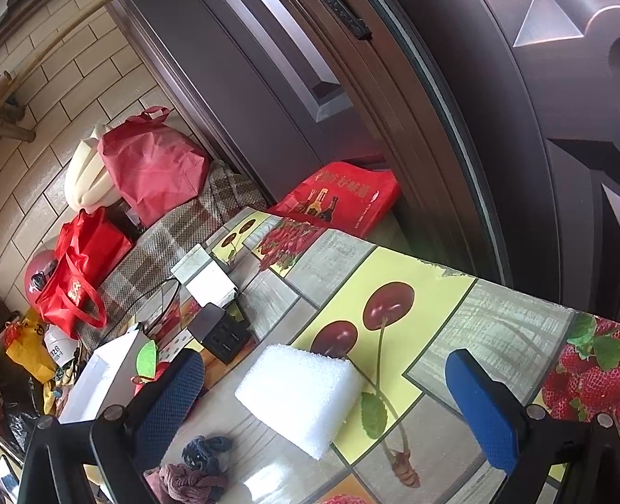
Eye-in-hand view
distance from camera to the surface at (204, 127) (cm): 78
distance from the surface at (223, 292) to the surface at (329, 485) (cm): 29
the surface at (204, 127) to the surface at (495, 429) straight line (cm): 92
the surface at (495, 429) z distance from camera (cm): 6
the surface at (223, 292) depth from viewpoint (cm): 37
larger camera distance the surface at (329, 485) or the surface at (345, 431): surface at (345, 431)
